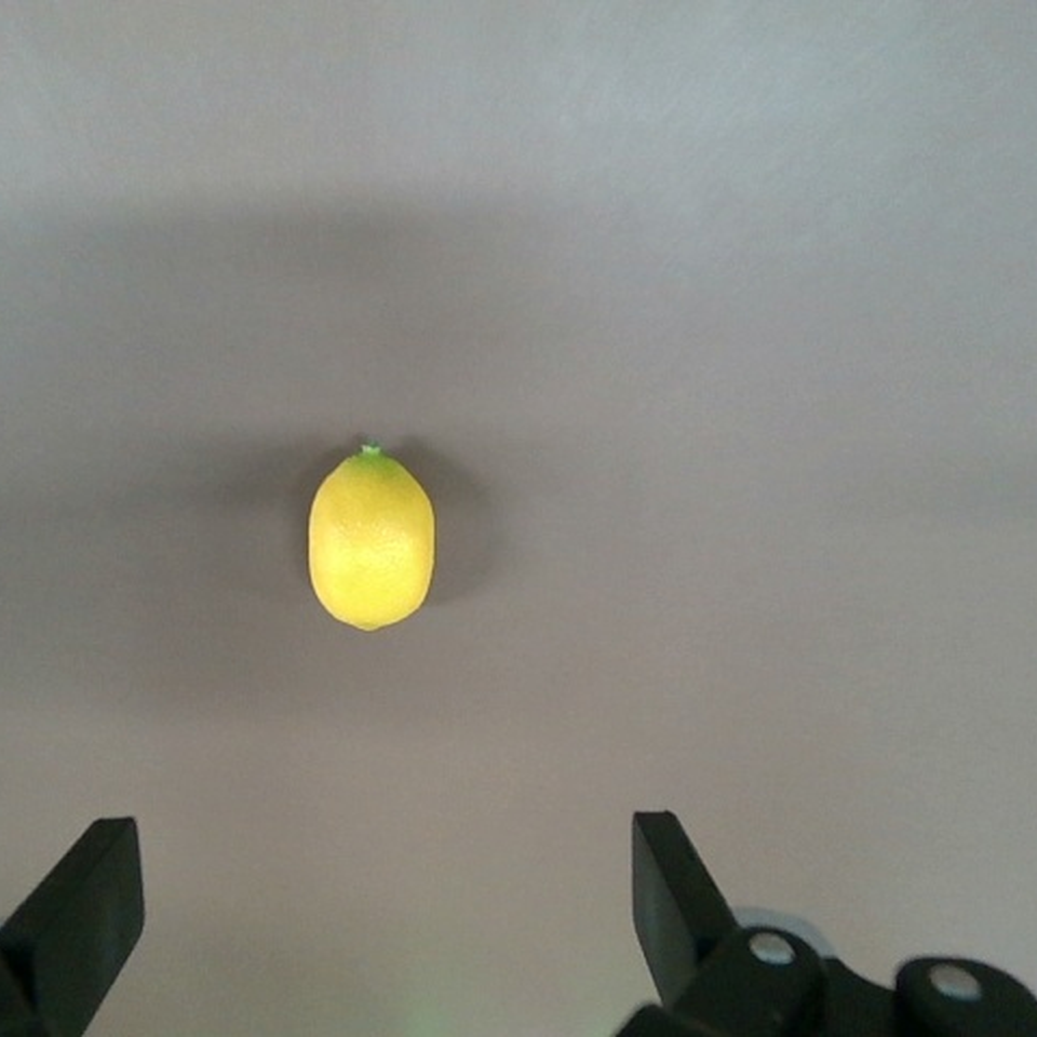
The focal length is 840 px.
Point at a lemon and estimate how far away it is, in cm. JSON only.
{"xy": [368, 517], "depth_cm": 37.6}
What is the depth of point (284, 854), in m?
0.543
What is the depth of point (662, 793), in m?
0.494
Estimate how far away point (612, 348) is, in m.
0.395
